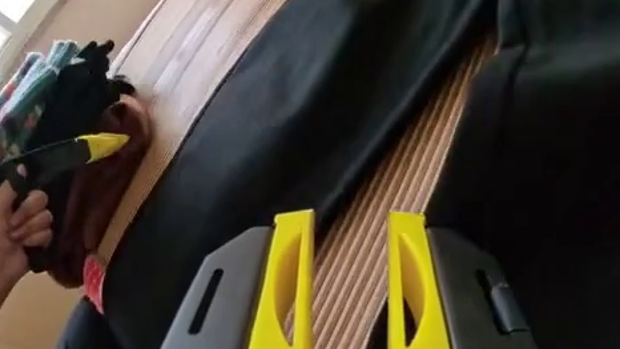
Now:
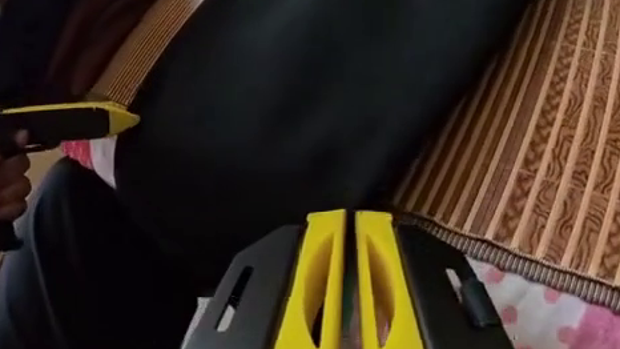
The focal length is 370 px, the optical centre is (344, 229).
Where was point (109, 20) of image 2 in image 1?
[110, 181]
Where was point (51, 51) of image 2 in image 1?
[66, 213]
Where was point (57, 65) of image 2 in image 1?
[73, 223]
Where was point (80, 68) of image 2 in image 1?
[92, 223]
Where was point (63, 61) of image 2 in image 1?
[77, 220]
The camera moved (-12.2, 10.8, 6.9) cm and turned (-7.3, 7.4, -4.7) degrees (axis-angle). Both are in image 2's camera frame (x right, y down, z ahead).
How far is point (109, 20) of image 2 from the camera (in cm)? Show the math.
Match in image 1: (110, 181)
Lens distortion: too large to triangulate
Depth ≈ 40.5 cm
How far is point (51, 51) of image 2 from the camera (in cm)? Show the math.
Match in image 1: (66, 213)
Lens distortion: too large to triangulate
Depth ≈ 36.3 cm
